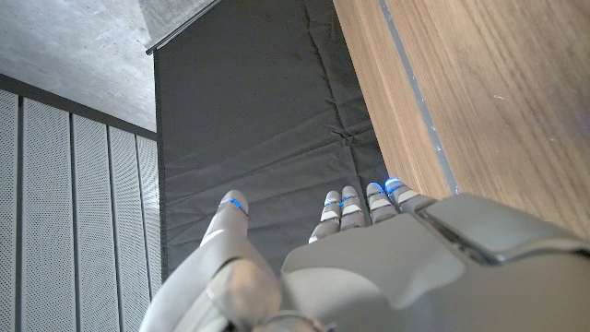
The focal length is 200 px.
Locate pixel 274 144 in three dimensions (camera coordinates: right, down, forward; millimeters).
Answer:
(-76, -102, 711)

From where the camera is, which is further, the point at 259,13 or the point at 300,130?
the point at 259,13

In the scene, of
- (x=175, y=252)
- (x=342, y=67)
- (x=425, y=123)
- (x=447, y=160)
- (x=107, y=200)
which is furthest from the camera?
(x=107, y=200)

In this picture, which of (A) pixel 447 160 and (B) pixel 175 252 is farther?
(B) pixel 175 252

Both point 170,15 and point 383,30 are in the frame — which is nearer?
point 383,30

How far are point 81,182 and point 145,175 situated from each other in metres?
0.39

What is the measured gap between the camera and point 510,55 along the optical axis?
127 mm

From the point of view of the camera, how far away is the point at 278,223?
26.32 inches

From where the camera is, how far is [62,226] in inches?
42.73

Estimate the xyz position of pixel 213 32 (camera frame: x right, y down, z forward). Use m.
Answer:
(-0.364, -0.581, 0.899)

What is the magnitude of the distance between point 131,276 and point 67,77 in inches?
44.27

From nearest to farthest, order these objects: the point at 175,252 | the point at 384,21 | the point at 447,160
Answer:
the point at 447,160
the point at 384,21
the point at 175,252

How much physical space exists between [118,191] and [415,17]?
70.31 inches

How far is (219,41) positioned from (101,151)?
1132 millimetres

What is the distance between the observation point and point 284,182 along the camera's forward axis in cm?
68.1

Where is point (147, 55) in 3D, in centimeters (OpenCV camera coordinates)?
(-80.1, -59.5, 109.8)

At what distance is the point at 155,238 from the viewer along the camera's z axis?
1.54 metres

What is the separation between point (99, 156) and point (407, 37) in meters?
1.78

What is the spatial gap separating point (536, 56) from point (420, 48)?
0.410 feet

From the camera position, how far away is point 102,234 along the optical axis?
4.075 feet

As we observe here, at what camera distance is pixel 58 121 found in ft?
3.90

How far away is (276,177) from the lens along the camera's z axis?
27.26 inches

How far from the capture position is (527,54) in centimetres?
11.7
